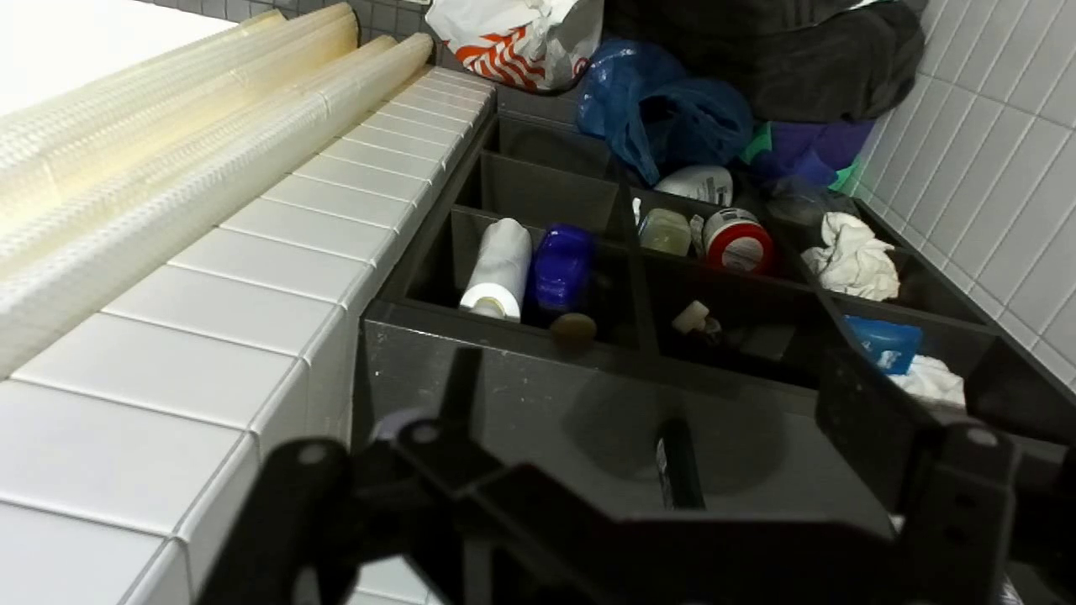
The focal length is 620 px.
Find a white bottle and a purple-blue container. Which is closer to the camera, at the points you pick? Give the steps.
White bottle: at (491, 299), depth ≈ 63.3 cm
Purple-blue container: at (558, 265), depth ≈ 77.9 cm
Depths: 63.3 < 77.9
Answer: white bottle
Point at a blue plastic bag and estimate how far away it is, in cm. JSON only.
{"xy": [670, 118], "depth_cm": 110.4}
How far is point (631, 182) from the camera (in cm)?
108.7
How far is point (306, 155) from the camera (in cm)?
74.0
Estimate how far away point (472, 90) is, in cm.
125.3
